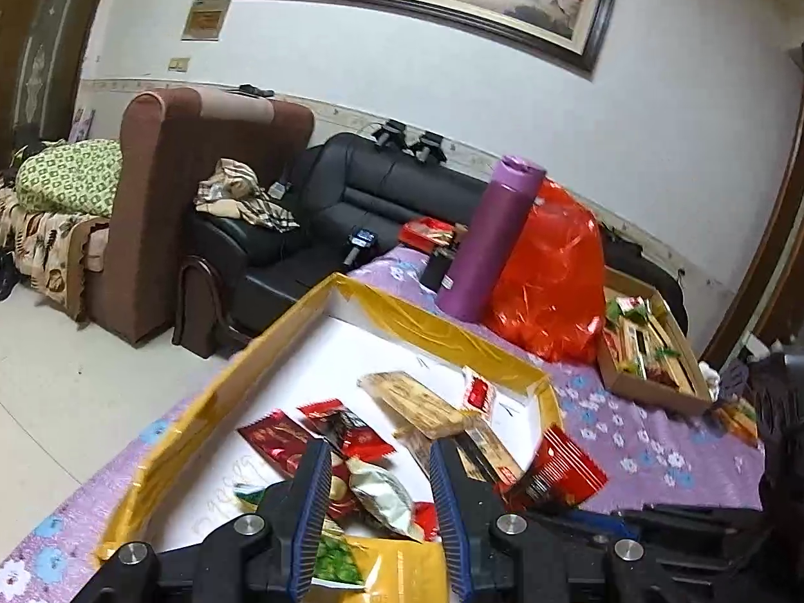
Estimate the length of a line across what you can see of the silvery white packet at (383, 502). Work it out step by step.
Physical span: about 2.1 cm
Opposite edges: (371, 515), (401, 485)
Span in pixels = sqrt((401 - 371)^2 + (515 - 485)^2) = 42 px
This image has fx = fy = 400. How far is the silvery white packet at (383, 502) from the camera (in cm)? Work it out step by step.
Depth = focal length * physical span / span in pixels = 400 * 2.1 / 42 = 20.0 cm
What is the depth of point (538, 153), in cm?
153.9
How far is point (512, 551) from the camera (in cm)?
7.0
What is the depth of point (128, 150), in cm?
93.1
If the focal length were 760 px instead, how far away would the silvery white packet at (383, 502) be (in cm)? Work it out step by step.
Depth = focal length * physical span / span in pixels = 760 * 2.1 / 42 = 38.0 cm
